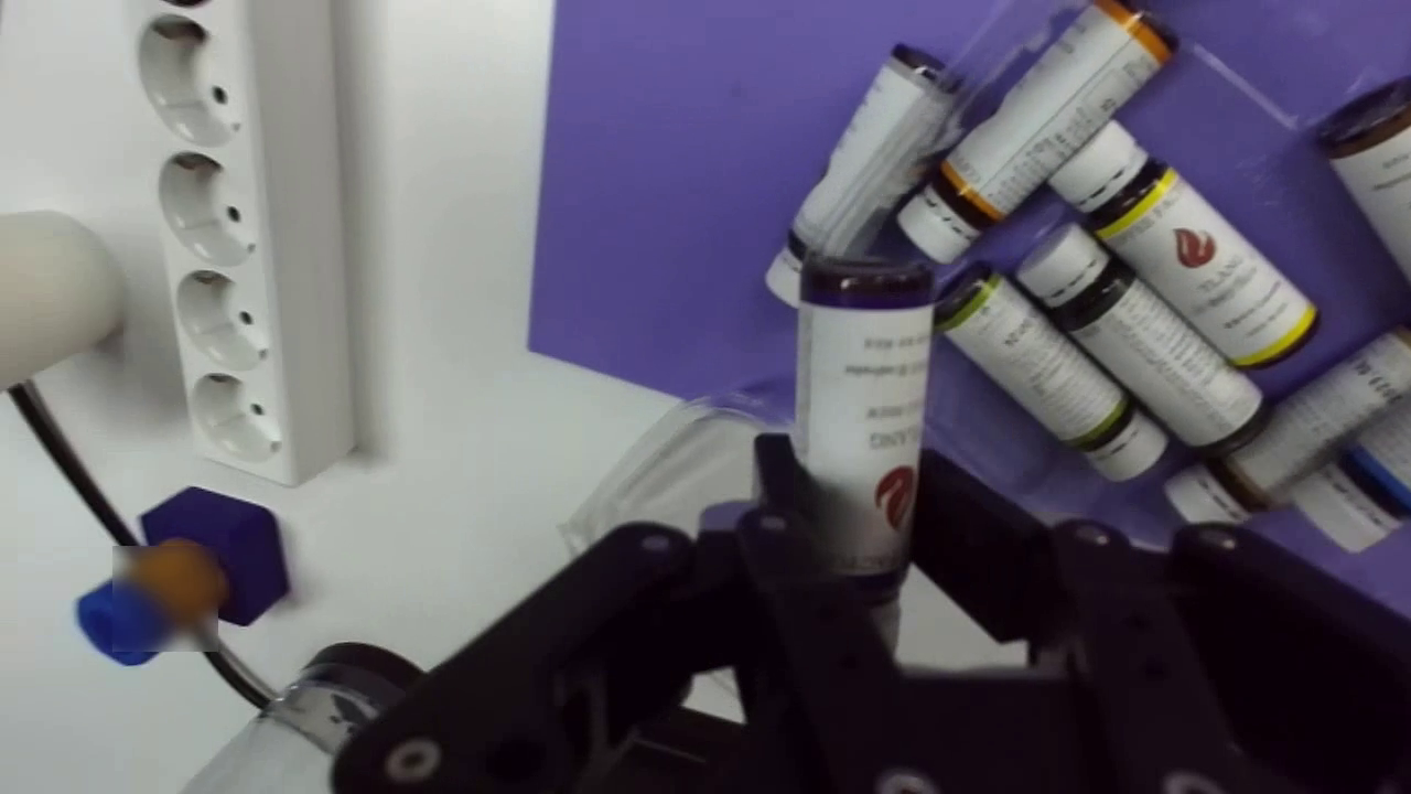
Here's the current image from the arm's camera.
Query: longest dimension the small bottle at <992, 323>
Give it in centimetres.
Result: 8.9 cm
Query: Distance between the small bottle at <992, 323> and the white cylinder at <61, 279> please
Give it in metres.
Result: 0.372 m
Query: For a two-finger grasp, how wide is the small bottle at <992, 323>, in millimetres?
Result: 24 mm
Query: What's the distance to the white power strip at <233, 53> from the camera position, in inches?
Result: 9.9 in
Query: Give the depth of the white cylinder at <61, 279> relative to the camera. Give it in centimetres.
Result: 34.1 cm
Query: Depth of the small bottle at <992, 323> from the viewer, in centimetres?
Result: 24.2 cm
